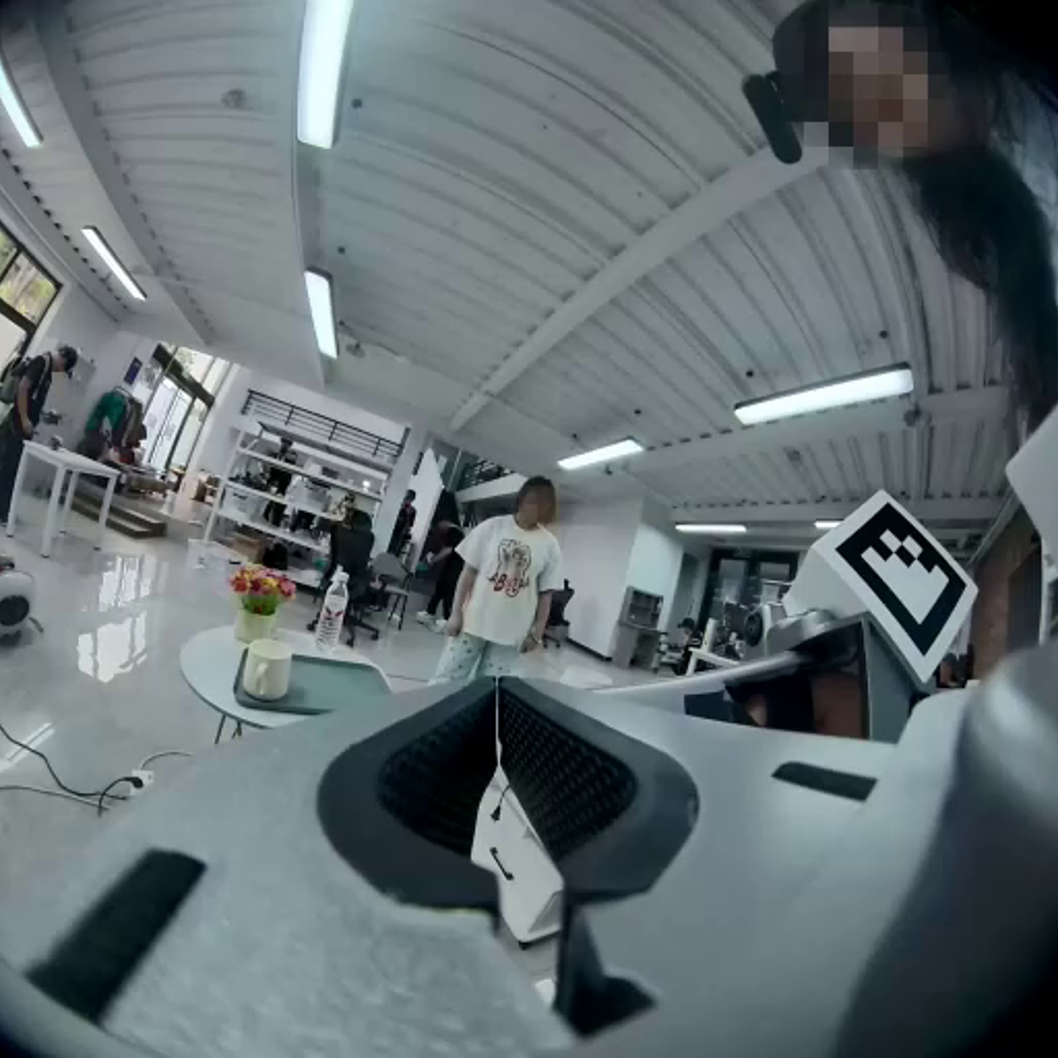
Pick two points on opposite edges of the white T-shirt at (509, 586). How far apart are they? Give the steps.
Physical size ≈ 62.4 cm
Edge pixels: (509, 517), (509, 643)
Apparent size = 643 - 517 = 126 px
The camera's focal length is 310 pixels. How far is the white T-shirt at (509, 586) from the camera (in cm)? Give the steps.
Distance = focal length × physical size / apparent size = 310 × 62.4 / 126 = 153.5 cm
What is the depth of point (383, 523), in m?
3.90
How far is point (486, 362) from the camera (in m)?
2.87
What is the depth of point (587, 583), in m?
5.22
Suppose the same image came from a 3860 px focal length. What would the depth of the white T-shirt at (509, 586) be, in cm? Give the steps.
Distance = focal length × physical size / apparent size = 3860 × 62.4 / 126 = 1911.6 cm
